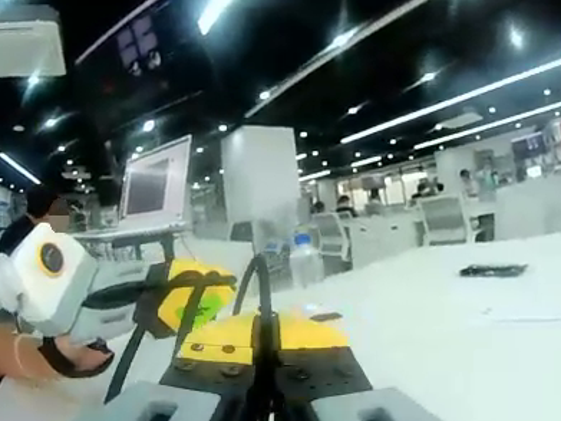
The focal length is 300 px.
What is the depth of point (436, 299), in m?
0.434
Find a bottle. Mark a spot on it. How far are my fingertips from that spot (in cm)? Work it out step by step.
Where the fingertips would meet: at (303, 291), depth: about 12.8 cm
Bottle: at (307, 267), depth: about 54.1 cm
Ahead = object depth - fingertip depth = 54.1 - 12.8 = 41.3 cm
Right of the fingertips: about 4.3 cm
Down from the fingertips: about 13.1 cm
Distance = sqrt(ahead^2 + right^2 + down^2) = sqrt(41.3^2 + 4.3^2 + 13.1^2) = 43.5 cm
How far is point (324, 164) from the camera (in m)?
5.482
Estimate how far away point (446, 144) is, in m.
5.092
